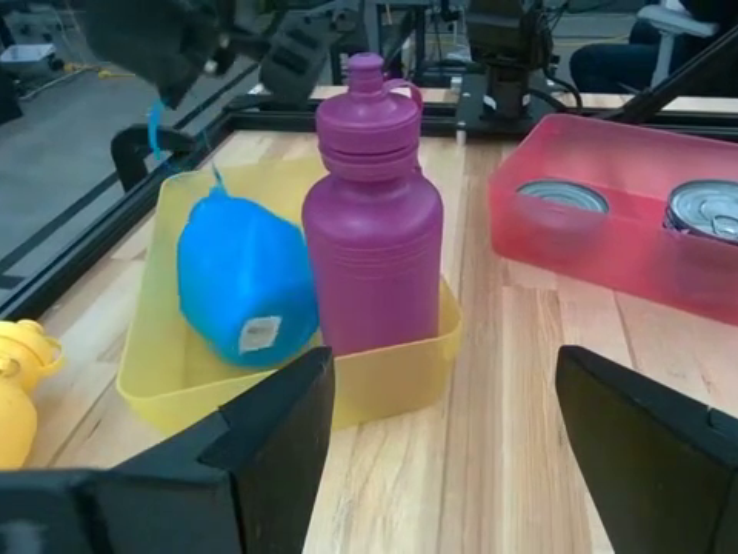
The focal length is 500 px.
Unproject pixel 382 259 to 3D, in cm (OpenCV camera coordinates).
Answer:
(0.7, -0.9, 24.2)

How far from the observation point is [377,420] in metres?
0.311

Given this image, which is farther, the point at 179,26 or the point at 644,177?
the point at 644,177

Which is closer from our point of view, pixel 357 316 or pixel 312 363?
pixel 312 363

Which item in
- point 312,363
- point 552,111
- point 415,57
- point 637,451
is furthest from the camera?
point 415,57

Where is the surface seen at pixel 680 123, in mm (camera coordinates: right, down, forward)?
(396, -195, 600)

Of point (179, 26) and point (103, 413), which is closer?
point (179, 26)

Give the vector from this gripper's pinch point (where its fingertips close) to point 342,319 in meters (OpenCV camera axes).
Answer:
(-0.033, 0.003, 0.165)

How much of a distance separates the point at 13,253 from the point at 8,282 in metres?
0.217

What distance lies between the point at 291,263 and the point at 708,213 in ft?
1.002

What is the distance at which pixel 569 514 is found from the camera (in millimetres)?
252

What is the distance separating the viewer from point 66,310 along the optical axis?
1.366 feet

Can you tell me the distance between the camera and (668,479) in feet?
0.216

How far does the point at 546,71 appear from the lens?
0.623m

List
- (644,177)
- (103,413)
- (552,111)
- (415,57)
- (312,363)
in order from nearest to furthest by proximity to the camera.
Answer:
(312,363) → (103,413) → (644,177) → (552,111) → (415,57)

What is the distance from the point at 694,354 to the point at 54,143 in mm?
3382

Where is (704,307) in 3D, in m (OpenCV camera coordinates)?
(0.251, 0.022, 0.350)

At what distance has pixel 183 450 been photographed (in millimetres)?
64

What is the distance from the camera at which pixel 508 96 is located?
600 millimetres

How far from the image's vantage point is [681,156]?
453 millimetres

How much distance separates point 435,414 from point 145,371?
17.2cm

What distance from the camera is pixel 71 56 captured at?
3958mm

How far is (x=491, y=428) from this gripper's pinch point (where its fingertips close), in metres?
0.211

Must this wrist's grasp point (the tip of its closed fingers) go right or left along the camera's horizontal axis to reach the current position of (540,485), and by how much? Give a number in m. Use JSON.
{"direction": "right", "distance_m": 0.076}

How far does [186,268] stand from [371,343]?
5.06 inches

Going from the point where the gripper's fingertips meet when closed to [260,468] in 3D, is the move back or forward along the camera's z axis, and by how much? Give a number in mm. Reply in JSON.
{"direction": "back", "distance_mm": 43}

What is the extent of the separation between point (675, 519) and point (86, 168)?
120.37 inches
